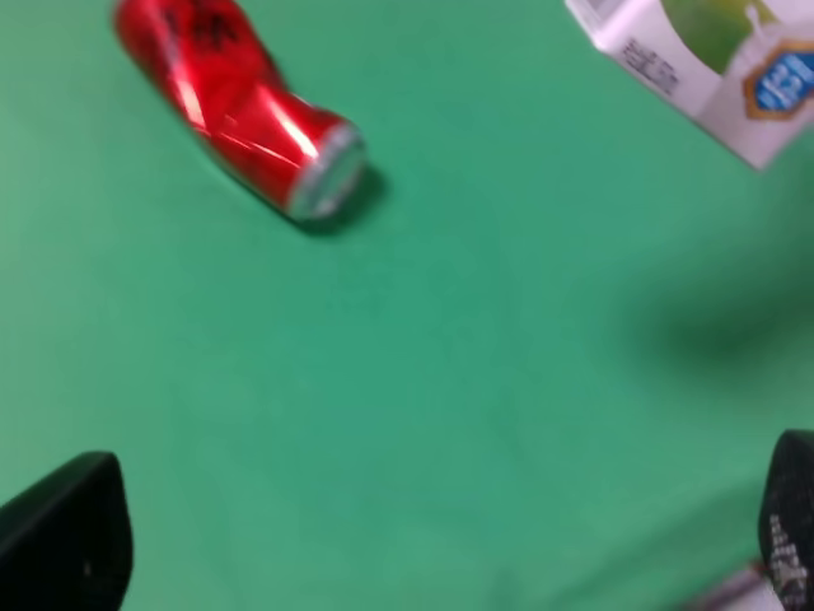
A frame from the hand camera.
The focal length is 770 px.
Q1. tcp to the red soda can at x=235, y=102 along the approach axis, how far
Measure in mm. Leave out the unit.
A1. 260

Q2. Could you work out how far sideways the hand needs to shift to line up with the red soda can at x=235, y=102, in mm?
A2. left by 83

